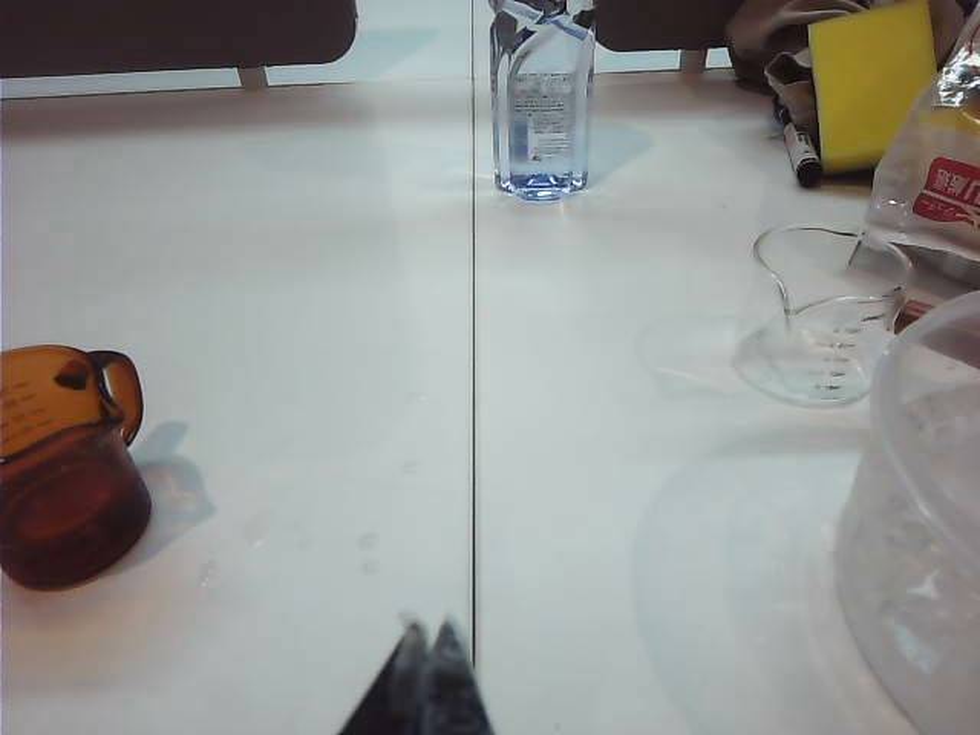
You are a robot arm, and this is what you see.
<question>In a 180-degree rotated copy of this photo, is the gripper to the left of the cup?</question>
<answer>Yes.</answer>
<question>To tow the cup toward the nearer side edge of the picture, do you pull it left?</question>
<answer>Yes.</answer>
